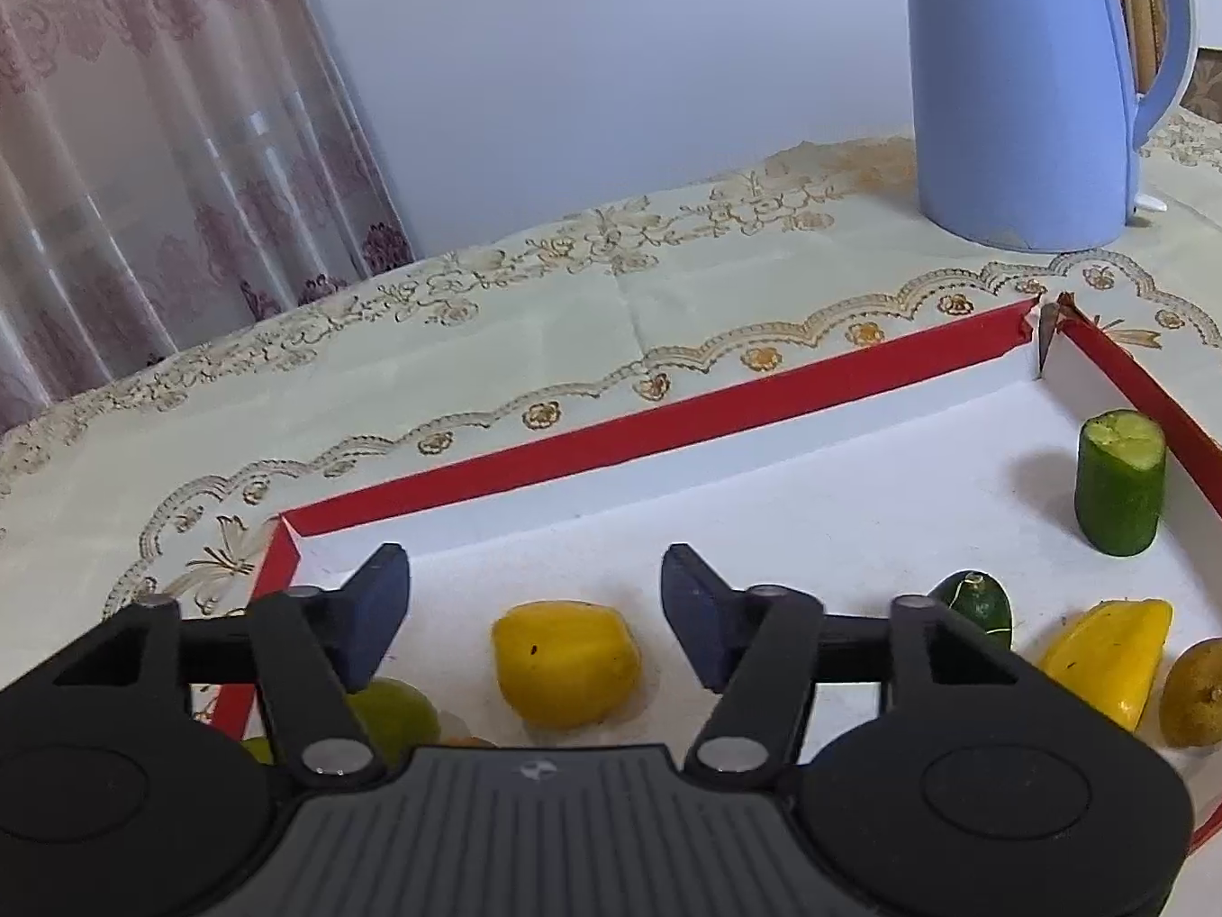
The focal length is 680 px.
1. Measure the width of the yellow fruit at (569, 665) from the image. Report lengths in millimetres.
The yellow fruit at (569, 665) is approximately 40 mm in width.
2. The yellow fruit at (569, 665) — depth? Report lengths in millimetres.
From the look of it, the yellow fruit at (569, 665) is 170 mm from the camera.
